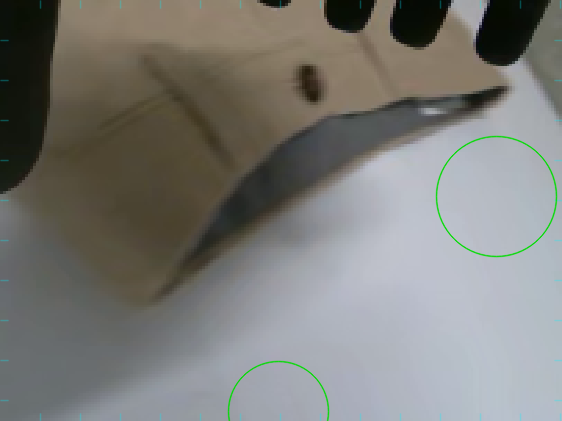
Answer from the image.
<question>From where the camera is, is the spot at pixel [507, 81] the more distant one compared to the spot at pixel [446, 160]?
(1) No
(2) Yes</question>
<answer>2</answer>
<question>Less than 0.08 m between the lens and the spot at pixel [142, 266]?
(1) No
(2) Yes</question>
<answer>1</answer>
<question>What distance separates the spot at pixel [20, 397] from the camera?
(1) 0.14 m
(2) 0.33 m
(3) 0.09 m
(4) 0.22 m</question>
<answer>1</answer>
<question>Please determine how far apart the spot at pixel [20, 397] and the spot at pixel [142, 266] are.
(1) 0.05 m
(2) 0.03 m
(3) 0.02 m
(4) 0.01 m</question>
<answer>1</answer>
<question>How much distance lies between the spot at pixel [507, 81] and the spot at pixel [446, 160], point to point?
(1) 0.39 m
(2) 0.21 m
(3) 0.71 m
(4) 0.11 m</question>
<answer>2</answer>
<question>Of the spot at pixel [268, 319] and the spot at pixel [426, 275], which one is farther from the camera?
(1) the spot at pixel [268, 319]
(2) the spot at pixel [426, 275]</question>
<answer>2</answer>
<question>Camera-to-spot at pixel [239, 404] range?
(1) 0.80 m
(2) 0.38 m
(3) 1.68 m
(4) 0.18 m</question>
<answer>4</answer>
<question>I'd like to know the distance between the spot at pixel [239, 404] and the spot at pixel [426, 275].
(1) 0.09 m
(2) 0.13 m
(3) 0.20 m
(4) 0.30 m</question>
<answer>2</answer>
